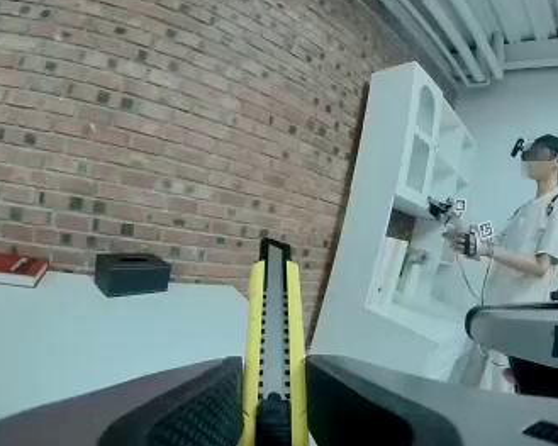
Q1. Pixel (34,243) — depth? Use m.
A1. 0.602

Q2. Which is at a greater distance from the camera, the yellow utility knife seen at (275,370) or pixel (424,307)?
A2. pixel (424,307)

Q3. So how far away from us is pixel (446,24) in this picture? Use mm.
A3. 1222

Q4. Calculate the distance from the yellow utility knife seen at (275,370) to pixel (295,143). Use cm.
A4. 106.6

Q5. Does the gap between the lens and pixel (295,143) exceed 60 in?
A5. No.

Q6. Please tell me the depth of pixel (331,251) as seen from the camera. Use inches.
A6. 50.9

